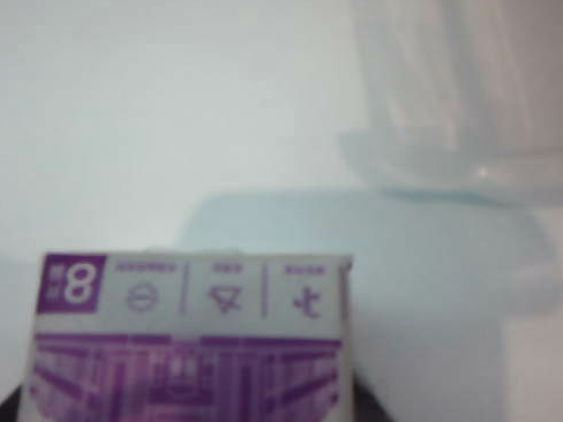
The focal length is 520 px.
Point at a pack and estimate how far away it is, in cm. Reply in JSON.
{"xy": [189, 343], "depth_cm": 8.3}
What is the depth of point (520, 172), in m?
0.125
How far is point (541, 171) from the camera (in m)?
0.125
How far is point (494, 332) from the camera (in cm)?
11.2
